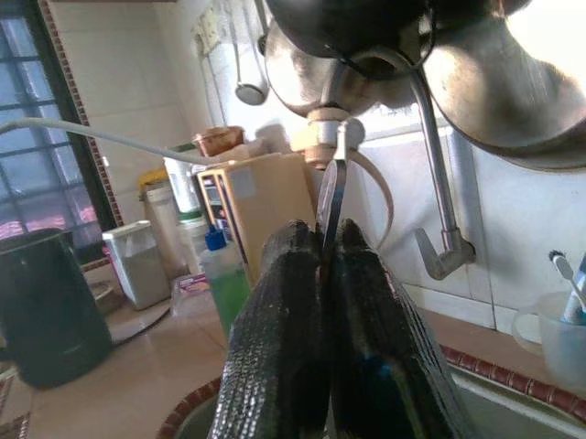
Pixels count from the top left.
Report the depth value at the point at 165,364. 60.7 cm.
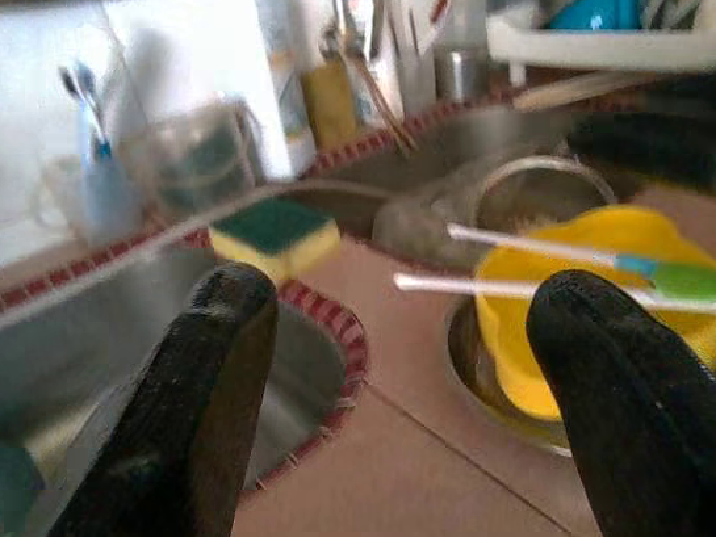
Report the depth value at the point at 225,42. 51.1 cm.
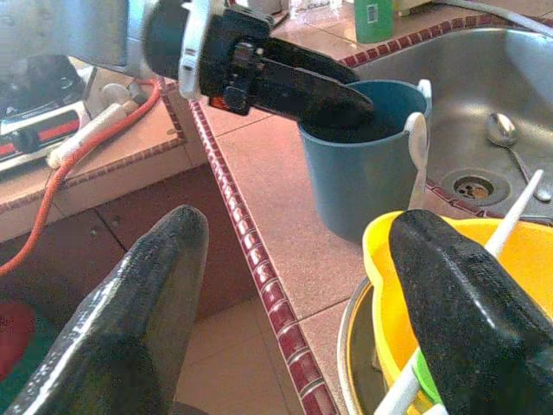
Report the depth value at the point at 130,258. 6.9 cm.
